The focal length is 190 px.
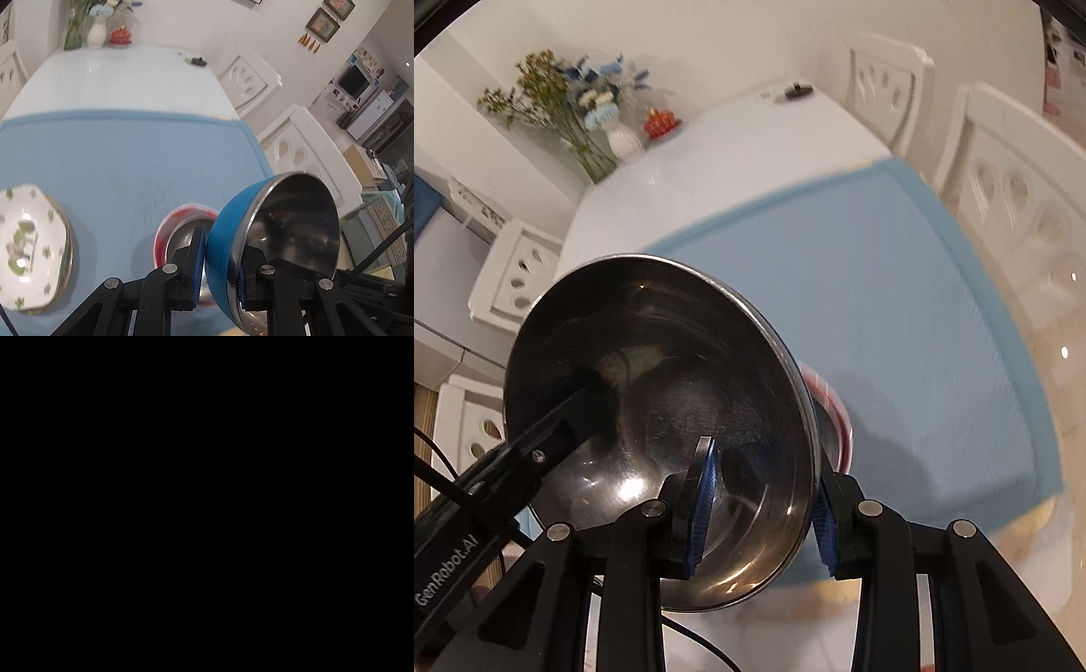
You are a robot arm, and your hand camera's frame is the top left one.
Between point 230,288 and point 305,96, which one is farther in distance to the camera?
point 305,96

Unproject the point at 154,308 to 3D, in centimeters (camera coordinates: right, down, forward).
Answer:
(-1.9, 4.6, 4.9)

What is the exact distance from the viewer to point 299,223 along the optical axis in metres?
0.13

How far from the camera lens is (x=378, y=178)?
1978 mm

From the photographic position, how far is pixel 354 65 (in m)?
2.38

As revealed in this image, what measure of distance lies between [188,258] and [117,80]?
1.947ft

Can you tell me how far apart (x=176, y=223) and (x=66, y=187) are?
208 millimetres

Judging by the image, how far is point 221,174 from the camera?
1.320ft

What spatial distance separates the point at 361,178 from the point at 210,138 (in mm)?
2648

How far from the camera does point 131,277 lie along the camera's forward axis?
0.22 meters

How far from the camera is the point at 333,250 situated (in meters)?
0.11

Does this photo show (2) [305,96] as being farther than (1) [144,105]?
Yes

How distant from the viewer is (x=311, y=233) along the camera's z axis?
12.6cm

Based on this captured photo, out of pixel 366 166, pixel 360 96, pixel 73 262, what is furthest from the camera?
pixel 360 96

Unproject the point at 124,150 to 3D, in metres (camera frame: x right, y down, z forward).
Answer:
(-0.161, -0.036, 0.349)

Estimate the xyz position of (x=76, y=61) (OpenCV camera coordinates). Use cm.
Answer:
(-49.3, -40.8, 50.6)

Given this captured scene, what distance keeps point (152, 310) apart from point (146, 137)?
37.5cm

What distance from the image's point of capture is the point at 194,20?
2.341 feet

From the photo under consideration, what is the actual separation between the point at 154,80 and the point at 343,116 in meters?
4.46

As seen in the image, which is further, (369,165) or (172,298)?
(369,165)

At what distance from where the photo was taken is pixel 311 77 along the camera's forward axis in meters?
1.14

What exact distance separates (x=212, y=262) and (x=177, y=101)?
50.9cm

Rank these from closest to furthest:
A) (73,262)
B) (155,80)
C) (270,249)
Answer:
1. (270,249)
2. (73,262)
3. (155,80)
